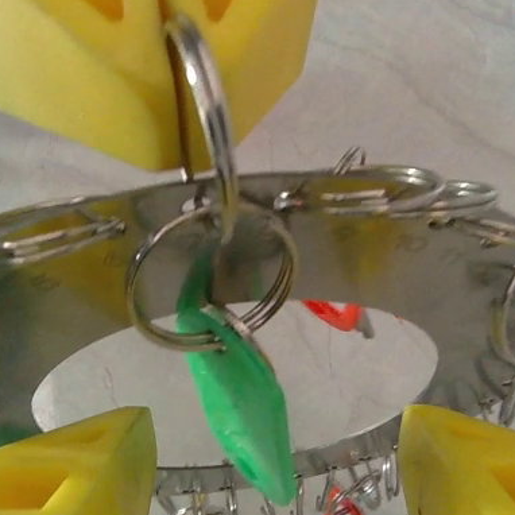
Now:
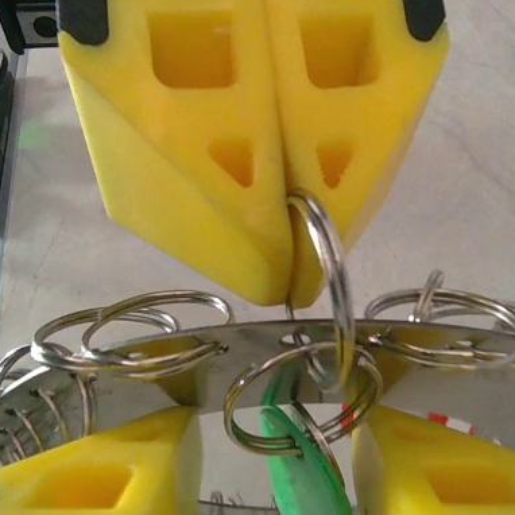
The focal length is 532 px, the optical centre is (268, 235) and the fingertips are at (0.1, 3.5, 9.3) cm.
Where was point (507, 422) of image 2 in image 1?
[438, 308]
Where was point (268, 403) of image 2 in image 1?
[186, 305]
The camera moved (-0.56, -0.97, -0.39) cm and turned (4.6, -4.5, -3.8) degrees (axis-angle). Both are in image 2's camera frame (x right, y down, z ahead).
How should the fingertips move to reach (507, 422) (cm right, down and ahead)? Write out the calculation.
Match in image 1: (438, 308)
Lens distortion: small
Corrected for the turn = (438, 308) rotated by (-4.6, 4.5, 3.8) degrees = (481, 368)
Disparity in y = 368 − 422 = -54 px
Pixels from centre = 368 − 235 = 133 px
Depth = (focal length × move down − pixels from centre × move ahead) ÷ disparity = (532 × (-0.97) − 133 × (-0.39)) ÷ (-54) = (-516.04 − (-51.87)) ÷ (-54) = -464.17 ÷ (-54) = 8.6 cm
Right of the camera = (x − centre x) × depth ÷ focal length = (507 − 268) × 8.6 ÷ 532 = 3.9 cm
Down from the camera = (y − centre y) × depth ÷ focal length = (422 − 235) × 8.6 ÷ 532 = 3.0 cm
From the fingertips = (right, down, depth) − fingertips = (3.9, 3.0, 8.6) − (0.1, 3.5, 9.3) = (3.8, -0.5, -0.7) cm
Between the fingers? maybe
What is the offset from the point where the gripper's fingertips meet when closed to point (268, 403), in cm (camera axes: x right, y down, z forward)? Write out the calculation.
Match in image 1: (186, 305)
Lens distortion: small
Corrected for the turn = (186, 305) rotated by (-4.6, 4.5, 3.8) degrees = (222, 344)
Disparity in y = 344 − 403 = -59 px
Pixels from centre = 344 − 235 = 109 px
Depth = (focal length × move down − pixels from centre × move ahead) ÷ disparity = (532 × (-0.97) − 109 × (-0.39)) ÷ (-59) = (-516.04 − (-42.51)) ÷ (-59) = -473.53 ÷ (-59) = 8.0 cm
Right of the camera = (x − centre x) × depth ÷ focal length = (268 − 268) × 8.0 ÷ 532 = 0.0 cm
Down from the camera = (y − centre y) × depth ÷ focal length = (403 − 235) × 8.0 ÷ 532 = 2.5 cm
From the fingertips = (right, down, depth) − fingertips = (0.0, 2.5, 8.0) − (0.1, 3.5, 9.3) = (-0.1, -1.0, -1.3) cm
Between the fingers? maybe
